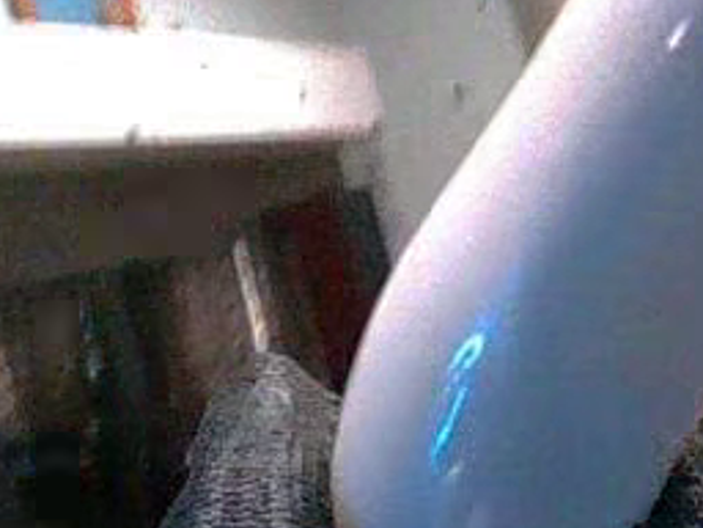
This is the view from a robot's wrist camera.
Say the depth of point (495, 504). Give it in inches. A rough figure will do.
3 in
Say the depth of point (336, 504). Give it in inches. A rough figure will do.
3 in
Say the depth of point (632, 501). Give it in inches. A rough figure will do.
3 in
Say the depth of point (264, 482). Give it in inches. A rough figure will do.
3 in
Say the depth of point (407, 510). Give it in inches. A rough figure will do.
3 in
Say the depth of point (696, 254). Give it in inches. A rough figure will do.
3 in
